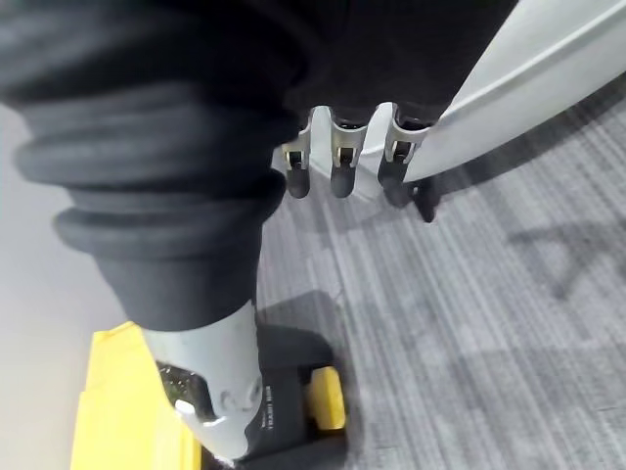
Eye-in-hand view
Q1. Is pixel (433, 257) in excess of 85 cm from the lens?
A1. no

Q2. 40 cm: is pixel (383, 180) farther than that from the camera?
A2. no

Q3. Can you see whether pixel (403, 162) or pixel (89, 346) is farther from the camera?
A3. pixel (89, 346)

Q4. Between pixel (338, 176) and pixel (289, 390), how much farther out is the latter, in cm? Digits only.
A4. 37.8

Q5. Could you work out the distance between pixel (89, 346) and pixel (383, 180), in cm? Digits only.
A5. 69.0

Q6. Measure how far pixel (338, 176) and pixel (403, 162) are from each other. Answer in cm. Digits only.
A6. 3.6

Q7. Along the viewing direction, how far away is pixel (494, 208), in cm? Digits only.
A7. 57.8

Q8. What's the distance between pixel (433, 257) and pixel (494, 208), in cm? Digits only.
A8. 14.6

